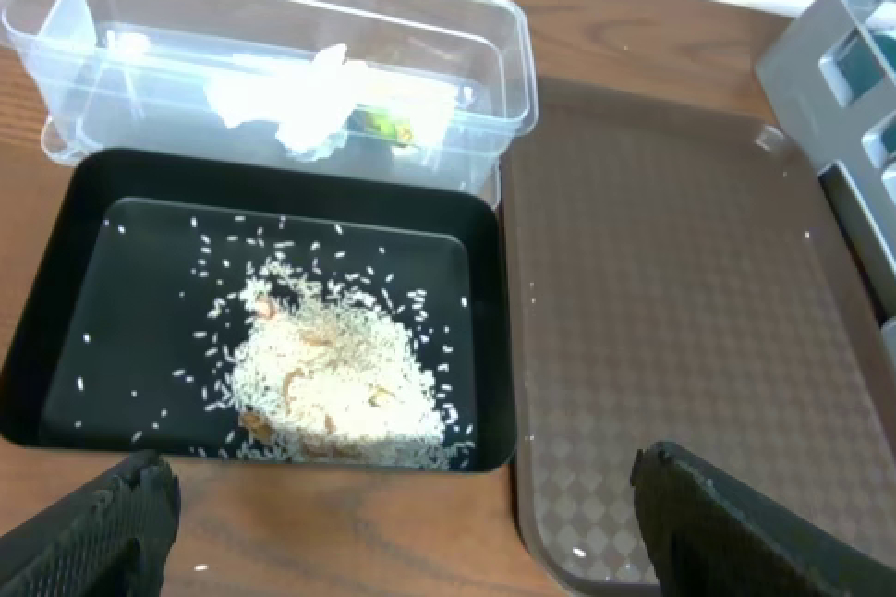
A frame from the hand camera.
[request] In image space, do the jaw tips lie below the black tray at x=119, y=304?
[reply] yes
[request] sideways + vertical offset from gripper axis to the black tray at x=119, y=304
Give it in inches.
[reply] left 6.8in and down 4.3in
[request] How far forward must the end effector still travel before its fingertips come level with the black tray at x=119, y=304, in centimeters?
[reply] about 24.8cm
